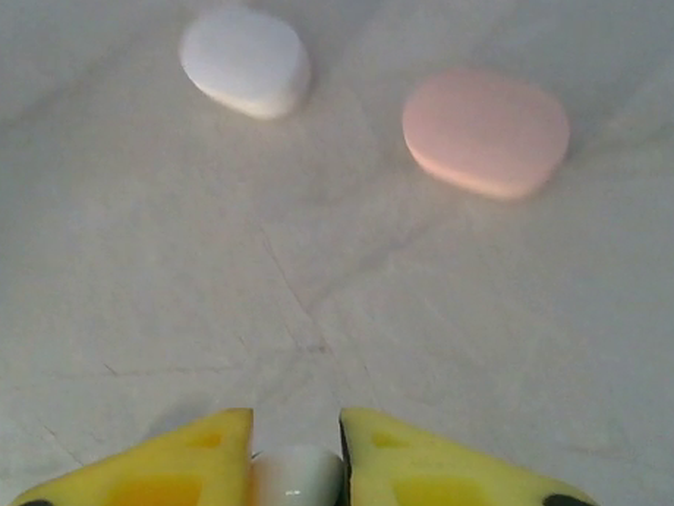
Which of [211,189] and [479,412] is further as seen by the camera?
[211,189]

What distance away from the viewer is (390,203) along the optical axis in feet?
0.783

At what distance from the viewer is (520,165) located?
20.5 cm

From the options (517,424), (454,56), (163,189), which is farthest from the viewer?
(163,189)

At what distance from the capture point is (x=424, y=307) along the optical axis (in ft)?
0.746

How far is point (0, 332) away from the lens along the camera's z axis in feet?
0.888

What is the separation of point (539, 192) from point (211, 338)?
14.5 cm

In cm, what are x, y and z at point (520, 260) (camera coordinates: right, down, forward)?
(6.8, 0.2, 22.3)

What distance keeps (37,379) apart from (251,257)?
0.388ft

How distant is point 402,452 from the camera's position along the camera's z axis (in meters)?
0.077

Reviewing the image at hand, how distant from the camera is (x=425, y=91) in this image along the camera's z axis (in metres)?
0.219

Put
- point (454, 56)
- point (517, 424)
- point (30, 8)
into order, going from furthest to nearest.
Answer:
point (30, 8) → point (454, 56) → point (517, 424)

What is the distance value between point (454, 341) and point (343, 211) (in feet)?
0.223

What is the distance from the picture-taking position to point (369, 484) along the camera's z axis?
6.9 centimetres

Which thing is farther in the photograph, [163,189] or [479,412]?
[163,189]

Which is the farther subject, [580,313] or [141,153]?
[141,153]

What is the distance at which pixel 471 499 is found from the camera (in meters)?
0.074

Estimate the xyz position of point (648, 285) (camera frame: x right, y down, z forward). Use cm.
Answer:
(10.9, 1.1, 21.1)

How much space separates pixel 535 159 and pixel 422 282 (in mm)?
62

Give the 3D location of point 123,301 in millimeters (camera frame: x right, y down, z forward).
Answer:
(-98, 22, 258)

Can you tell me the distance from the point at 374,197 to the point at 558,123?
0.075m

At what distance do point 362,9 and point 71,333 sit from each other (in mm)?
202

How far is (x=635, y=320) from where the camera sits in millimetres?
210
